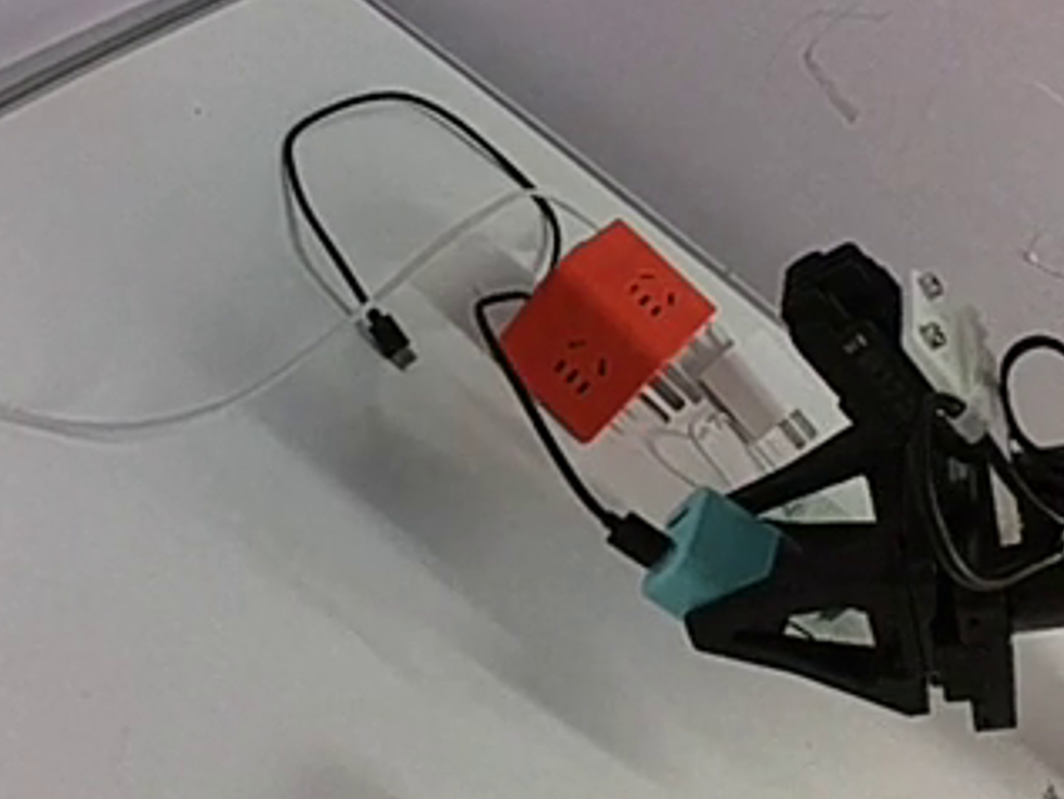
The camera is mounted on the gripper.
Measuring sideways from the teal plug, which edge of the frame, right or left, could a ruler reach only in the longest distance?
Left.
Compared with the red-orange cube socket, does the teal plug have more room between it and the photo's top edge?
Yes.
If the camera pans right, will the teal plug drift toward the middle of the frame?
Yes.
